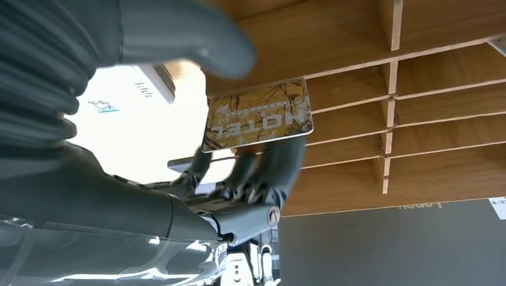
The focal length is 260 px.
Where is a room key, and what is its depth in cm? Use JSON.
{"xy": [258, 123], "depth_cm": 13.1}
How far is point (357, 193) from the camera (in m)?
0.230
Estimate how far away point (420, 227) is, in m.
0.309
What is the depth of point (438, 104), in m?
0.160
